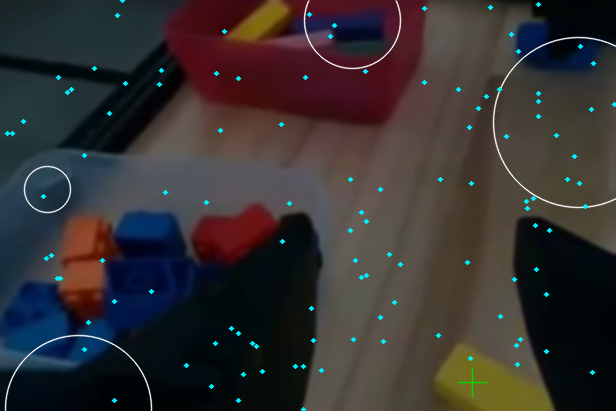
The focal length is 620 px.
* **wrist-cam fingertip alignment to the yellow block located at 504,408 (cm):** right 5.1, down 15.5
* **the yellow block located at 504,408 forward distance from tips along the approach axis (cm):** 12.6
